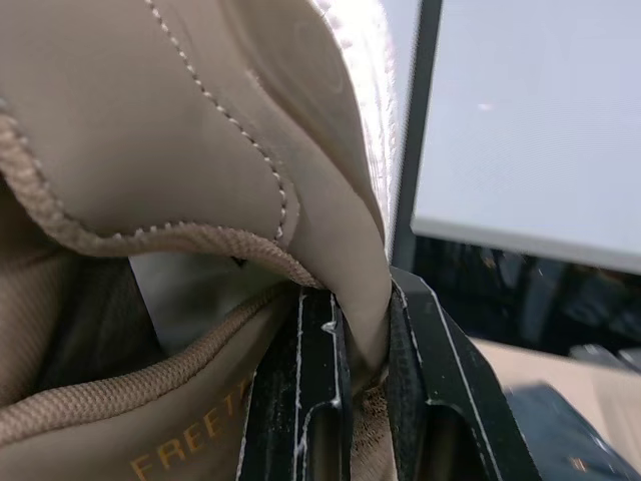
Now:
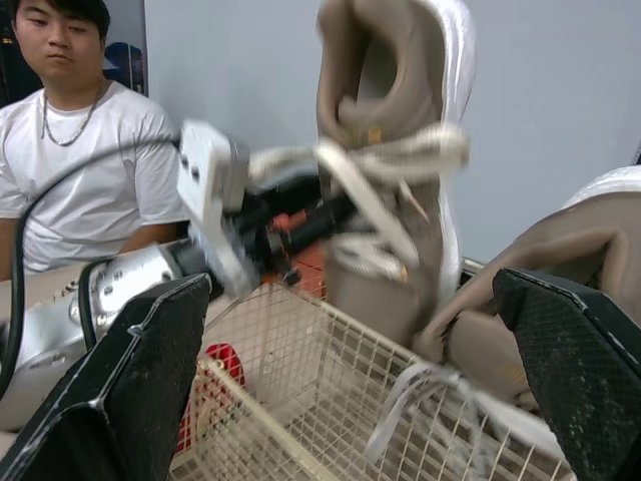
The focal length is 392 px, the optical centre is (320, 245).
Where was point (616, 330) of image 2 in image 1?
on the gripper
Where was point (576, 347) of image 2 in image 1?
on the gripper
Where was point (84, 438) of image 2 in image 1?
on the gripper
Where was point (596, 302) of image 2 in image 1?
on the gripper
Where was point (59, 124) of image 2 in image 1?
out of view
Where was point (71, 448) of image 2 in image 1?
on the gripper
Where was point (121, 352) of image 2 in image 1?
on the gripper
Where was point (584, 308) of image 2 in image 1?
on the gripper
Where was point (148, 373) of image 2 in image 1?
on the gripper
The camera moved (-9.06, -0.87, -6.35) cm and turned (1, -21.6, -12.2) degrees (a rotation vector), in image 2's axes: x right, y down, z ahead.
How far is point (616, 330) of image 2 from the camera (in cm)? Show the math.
Match in image 1: it moves with the camera, so can't triangulate
Depth ≈ 6.5 cm
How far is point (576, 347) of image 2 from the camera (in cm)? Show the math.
Match in image 1: it moves with the camera, so can't triangulate
Depth ≈ 7.0 cm
